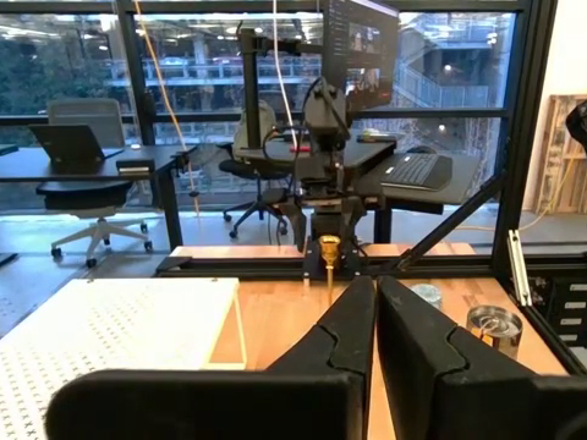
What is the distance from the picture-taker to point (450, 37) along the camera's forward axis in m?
3.247

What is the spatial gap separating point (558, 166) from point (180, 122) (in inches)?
130.09

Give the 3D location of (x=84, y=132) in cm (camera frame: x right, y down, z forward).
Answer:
(-110.5, -46.6, 223.6)

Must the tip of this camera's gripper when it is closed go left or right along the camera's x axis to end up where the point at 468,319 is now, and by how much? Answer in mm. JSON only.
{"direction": "right", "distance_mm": 231}

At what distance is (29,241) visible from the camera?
319.2 centimetres

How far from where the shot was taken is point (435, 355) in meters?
0.061

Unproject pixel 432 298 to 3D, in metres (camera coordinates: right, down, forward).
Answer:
(0.252, 0.143, 0.692)

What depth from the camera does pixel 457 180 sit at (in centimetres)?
127.3

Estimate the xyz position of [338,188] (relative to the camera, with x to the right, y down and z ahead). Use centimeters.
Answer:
(7.0, -4.8, 61.0)

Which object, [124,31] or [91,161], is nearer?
[91,161]

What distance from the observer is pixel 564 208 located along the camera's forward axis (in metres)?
3.356

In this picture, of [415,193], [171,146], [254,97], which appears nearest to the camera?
[415,193]

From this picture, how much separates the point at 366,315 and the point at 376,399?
519mm

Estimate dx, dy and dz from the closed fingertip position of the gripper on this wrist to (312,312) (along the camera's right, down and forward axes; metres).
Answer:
(0.015, 0.152, 0.629)

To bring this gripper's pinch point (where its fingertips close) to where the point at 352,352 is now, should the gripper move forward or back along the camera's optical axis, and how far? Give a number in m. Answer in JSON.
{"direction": "back", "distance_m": 0.045}

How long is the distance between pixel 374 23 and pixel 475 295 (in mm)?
1069

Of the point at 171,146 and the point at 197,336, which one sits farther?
the point at 171,146

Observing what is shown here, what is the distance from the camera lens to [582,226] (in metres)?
3.100

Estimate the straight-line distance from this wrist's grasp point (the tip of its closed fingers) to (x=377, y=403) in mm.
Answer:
484

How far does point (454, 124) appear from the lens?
3421mm

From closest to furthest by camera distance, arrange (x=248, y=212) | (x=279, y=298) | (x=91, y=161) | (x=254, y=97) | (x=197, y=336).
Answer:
(x=197, y=336) → (x=279, y=298) → (x=254, y=97) → (x=91, y=161) → (x=248, y=212)

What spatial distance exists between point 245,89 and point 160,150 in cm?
127.2

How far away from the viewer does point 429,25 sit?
10.567 feet

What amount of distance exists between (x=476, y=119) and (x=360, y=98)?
8.243 ft

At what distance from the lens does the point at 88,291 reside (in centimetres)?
54.7

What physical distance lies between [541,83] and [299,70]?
7.061 feet

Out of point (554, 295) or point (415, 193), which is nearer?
point (554, 295)
